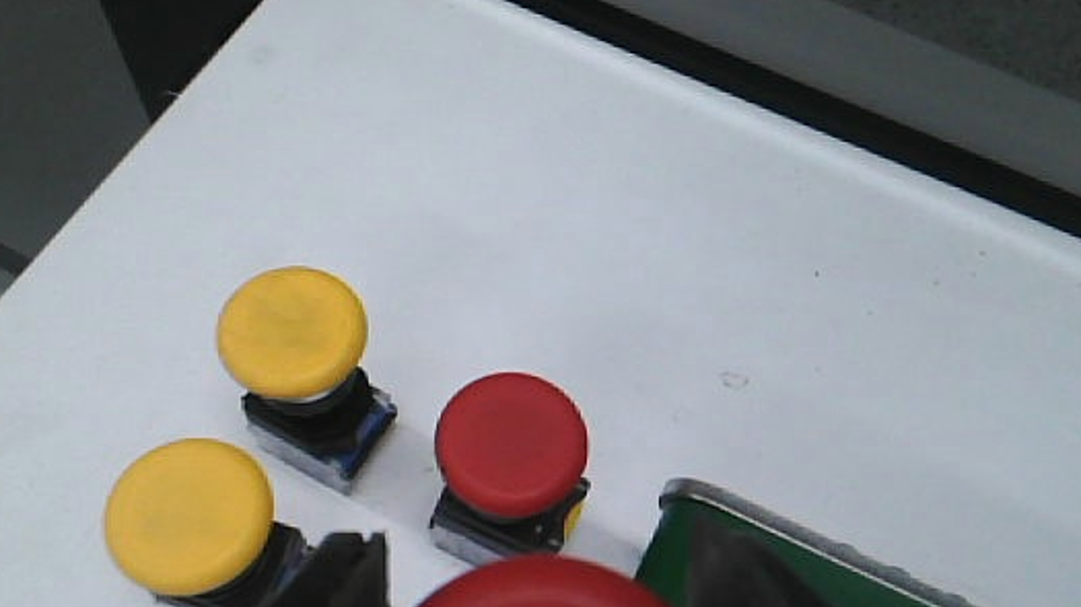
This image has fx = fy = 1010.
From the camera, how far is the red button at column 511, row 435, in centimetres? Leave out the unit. 24.9
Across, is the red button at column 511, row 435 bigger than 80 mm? no
